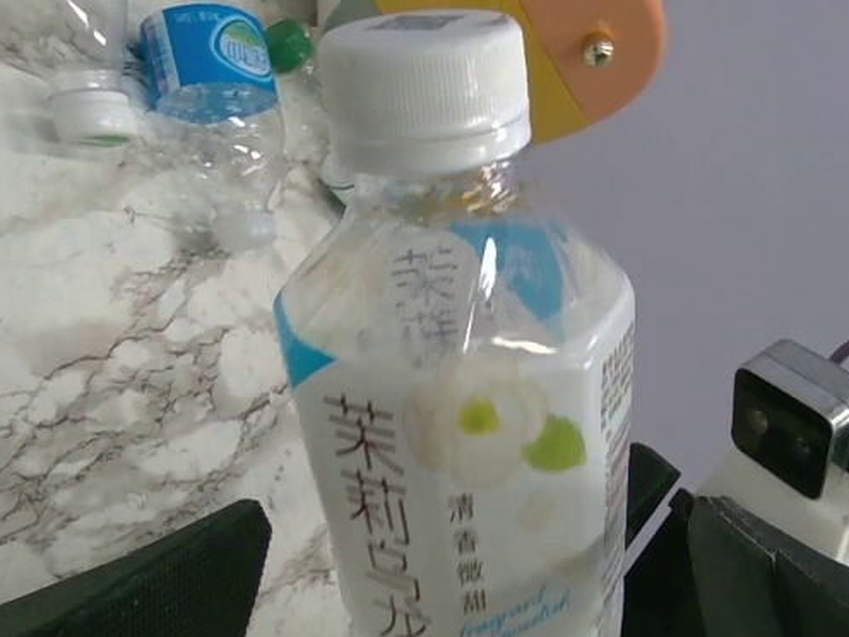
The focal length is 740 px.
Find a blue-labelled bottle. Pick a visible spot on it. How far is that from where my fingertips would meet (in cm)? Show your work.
Where the fingertips would meet: pixel (475, 513), depth ≈ 14.9 cm
Blue-labelled bottle: pixel (457, 312), depth ≈ 11.0 cm
Ahead = object depth − fingertip depth = 11.0 − 14.9 = -3.9 cm
Right of the fingertips ≈ -0.1 cm
Down from the fingertips ≈ -3.4 cm
Straight-line distance = √(ahead² + right² + down²) = √((-3.9)² + (-0.1)² + (-3.4)²) = 5.2 cm
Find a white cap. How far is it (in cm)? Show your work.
Position in the image: (421, 69)
Opposite edges: (323, 103), (528, 84)
Size in pixels = √((528 − 323)² + (103 − 84)²) = 206 px
Physical size ≈ 3.1 cm
Depth = focal length × physical size / size in pixels = 740 × 3.1 / 206 = 11.1 cm
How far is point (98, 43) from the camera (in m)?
0.37
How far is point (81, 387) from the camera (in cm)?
33.7
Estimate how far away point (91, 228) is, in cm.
35.2
